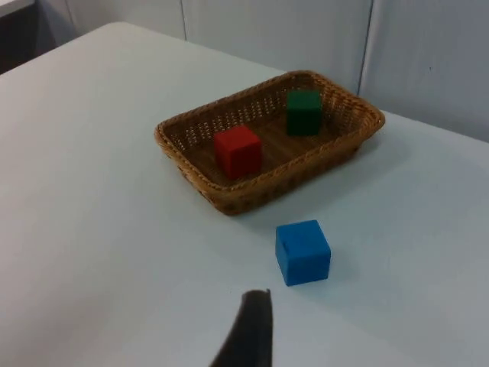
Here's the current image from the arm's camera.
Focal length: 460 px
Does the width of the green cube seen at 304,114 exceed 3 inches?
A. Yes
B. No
B
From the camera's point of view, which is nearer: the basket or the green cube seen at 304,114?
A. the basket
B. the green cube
A
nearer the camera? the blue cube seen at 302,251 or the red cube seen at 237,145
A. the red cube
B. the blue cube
B
